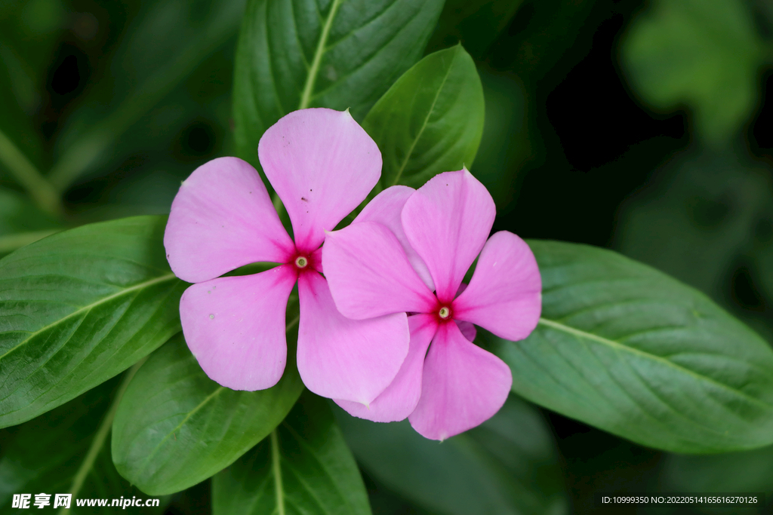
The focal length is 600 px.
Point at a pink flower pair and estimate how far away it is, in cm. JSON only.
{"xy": [355, 279], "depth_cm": 8.1}
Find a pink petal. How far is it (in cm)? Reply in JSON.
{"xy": [319, 168], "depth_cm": 8.7}
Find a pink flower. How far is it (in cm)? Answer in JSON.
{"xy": [257, 234], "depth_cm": 9.1}
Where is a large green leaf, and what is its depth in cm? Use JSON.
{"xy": [192, 420], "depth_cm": 9.5}
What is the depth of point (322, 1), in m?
0.10
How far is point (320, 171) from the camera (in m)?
0.09
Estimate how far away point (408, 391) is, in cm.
8.3
